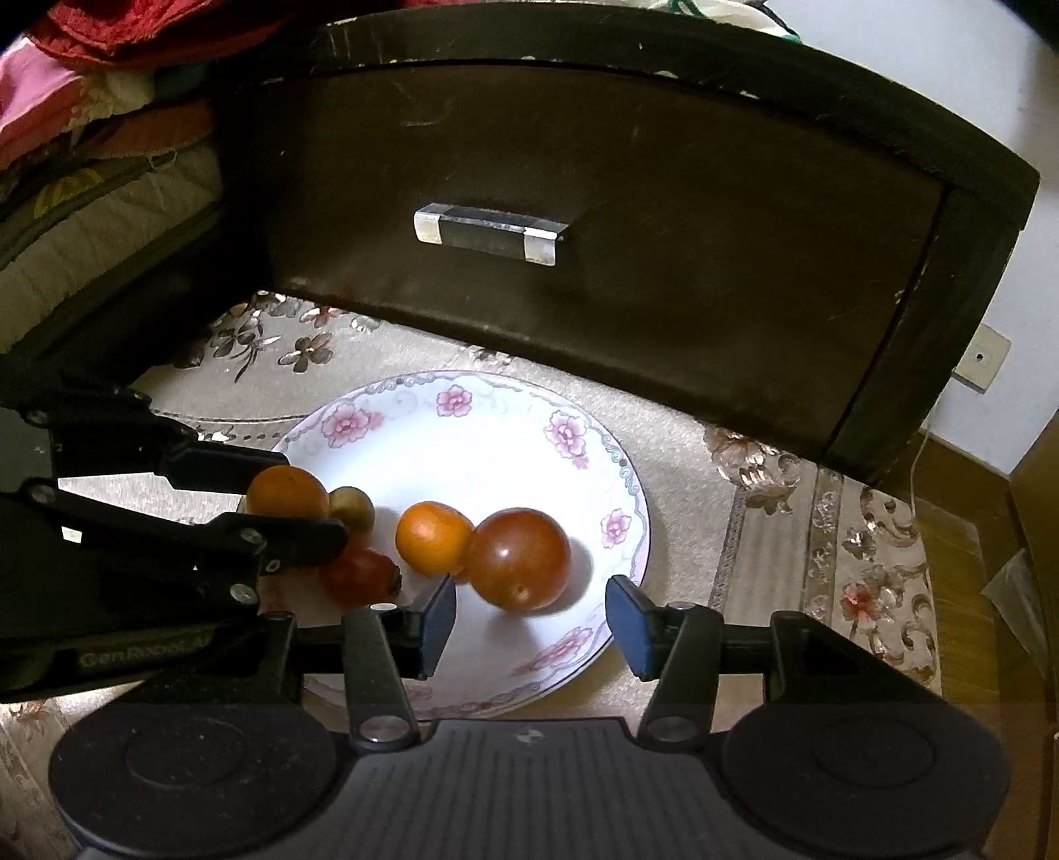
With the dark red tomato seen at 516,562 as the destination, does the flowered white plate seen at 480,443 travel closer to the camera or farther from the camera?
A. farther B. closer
B.
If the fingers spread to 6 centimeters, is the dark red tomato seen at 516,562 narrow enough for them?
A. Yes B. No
A.
